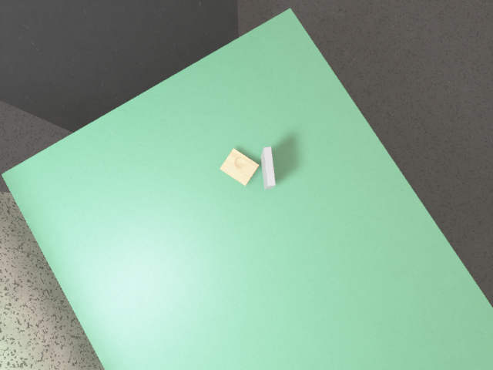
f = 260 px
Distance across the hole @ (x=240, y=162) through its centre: 2.3 cm
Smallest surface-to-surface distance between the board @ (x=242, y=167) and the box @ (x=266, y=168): 0.6 cm
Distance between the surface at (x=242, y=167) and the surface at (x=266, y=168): 8.9 cm
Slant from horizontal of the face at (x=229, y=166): 0 degrees
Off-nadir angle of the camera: 5 degrees
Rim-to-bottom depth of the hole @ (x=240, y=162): 0.6 cm
